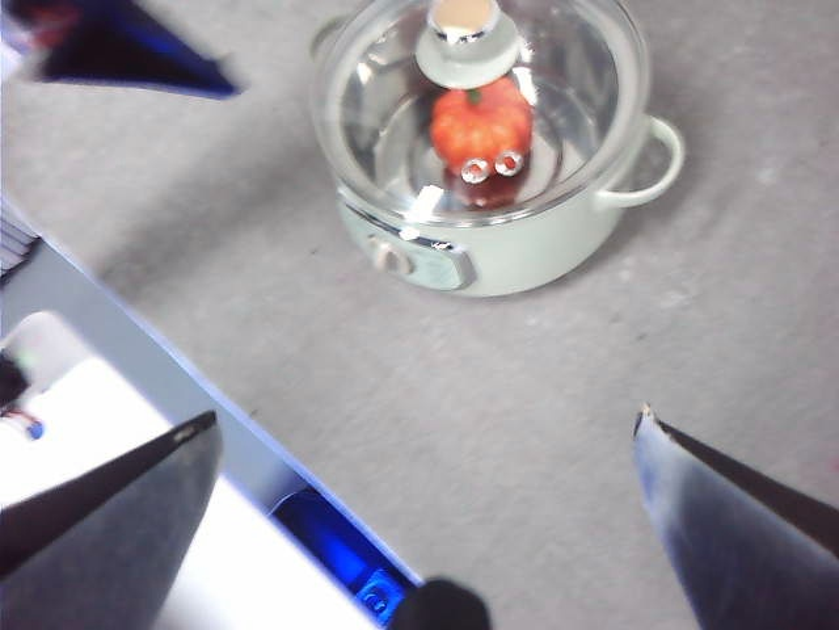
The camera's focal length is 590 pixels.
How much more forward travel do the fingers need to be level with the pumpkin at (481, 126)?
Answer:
Approximately 34.9 centimetres.
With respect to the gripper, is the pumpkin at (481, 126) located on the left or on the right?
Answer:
Right.
